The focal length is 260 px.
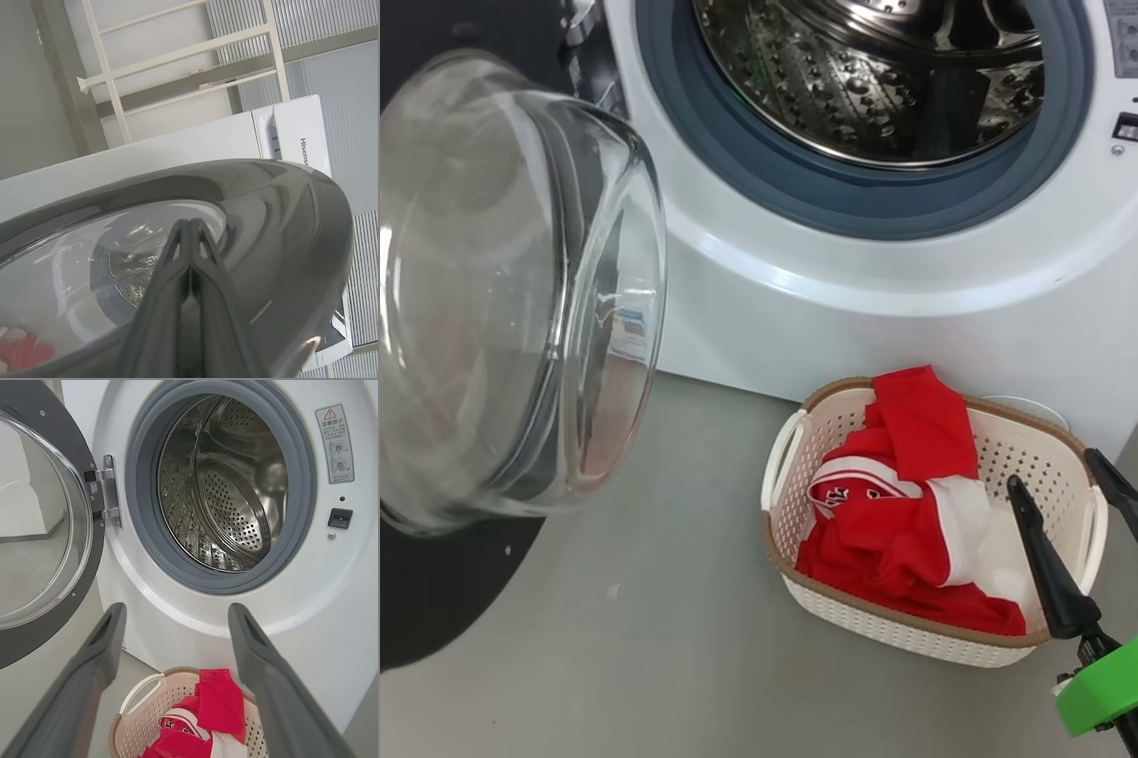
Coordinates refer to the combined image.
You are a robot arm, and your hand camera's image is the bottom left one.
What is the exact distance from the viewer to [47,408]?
41.4 centimetres

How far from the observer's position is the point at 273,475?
28.04 inches

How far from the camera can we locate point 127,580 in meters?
0.592

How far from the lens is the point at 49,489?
1.442ft

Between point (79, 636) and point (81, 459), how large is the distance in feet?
1.860

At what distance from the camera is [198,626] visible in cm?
51.9

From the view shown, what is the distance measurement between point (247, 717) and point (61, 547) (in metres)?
0.482

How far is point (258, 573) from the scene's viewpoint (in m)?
0.417

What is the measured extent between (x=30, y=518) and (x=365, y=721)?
0.818m

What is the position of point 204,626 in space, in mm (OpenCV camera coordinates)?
(28, 115, 514)

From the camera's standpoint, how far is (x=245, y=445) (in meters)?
0.708

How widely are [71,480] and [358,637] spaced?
0.516 metres

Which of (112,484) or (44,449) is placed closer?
(44,449)

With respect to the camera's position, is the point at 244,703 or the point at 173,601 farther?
the point at 173,601

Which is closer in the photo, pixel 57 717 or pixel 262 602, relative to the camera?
pixel 57 717

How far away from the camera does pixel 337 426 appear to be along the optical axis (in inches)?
11.92

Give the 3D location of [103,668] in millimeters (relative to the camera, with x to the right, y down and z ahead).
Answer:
(-27, 31, 77)
